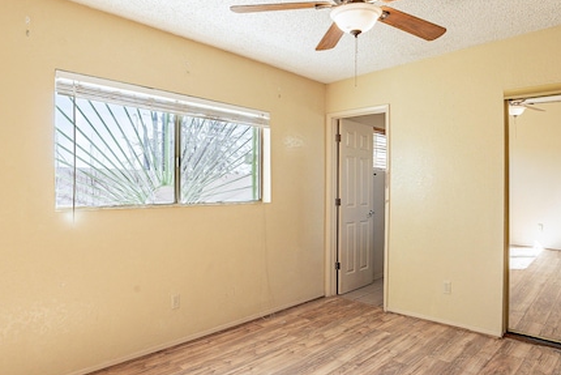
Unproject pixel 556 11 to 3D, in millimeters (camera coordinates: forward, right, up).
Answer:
(2454, 2032, 1296)

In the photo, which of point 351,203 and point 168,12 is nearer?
point 168,12

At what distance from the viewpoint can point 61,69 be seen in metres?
2.65

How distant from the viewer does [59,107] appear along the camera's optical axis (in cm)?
269

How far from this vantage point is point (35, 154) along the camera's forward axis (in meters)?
2.56

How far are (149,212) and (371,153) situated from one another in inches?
124

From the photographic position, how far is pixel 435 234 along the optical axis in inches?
138

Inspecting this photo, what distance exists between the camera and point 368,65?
149 inches

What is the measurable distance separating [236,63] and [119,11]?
44.2 inches

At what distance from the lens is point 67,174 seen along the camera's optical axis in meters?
2.72

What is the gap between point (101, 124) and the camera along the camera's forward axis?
291cm

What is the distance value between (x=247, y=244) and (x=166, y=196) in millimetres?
937

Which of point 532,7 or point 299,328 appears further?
point 299,328

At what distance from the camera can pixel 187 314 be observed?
128 inches

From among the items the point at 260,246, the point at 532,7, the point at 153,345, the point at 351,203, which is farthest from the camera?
the point at 351,203

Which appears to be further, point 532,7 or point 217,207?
point 217,207

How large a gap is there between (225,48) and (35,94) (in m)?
1.58

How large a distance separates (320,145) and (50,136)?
274 cm

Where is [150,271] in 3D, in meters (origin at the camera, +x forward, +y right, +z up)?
(3.06, -1.03, -0.67)

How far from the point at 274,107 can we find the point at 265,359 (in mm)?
2456

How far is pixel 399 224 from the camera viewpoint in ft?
12.4

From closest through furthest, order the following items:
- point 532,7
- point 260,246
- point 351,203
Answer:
point 532,7 < point 260,246 < point 351,203

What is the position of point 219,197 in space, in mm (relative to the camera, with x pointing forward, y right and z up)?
(3625, -571, -102)
